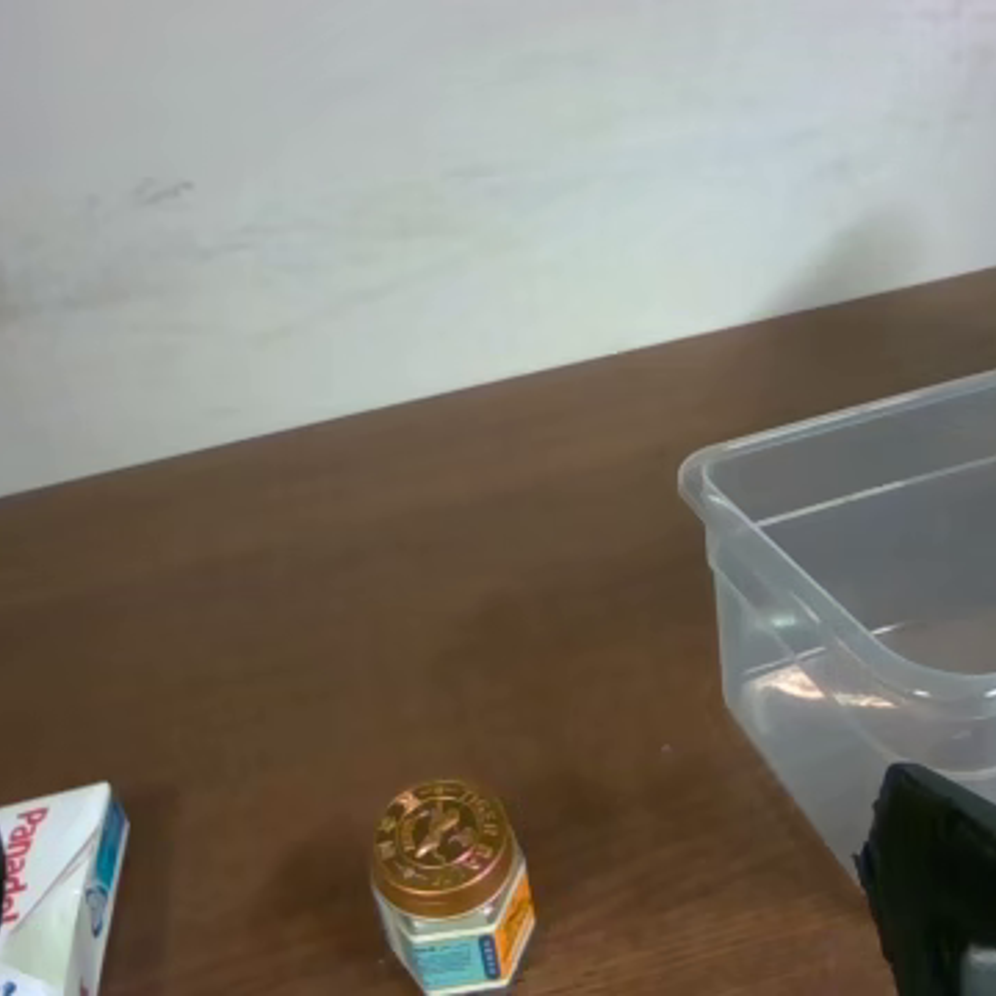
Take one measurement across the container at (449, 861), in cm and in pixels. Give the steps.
True size ~ 4.0 cm
Opposite edges: (378, 900), (525, 875)
Size in pixels = sqrt((525 - 378)**2 + (900 - 875)**2) = 149 px
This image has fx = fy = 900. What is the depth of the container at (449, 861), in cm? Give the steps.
Depth = focal length * true size / size in pixels = 900 * 4.0 / 149 = 24.2 cm
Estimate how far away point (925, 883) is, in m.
0.084
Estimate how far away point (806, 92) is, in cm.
59.1
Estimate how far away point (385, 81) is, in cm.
54.2
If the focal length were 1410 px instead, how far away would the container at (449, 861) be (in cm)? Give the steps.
Depth = focal length * true size / size in pixels = 1410 * 4.0 / 149 = 37.9 cm
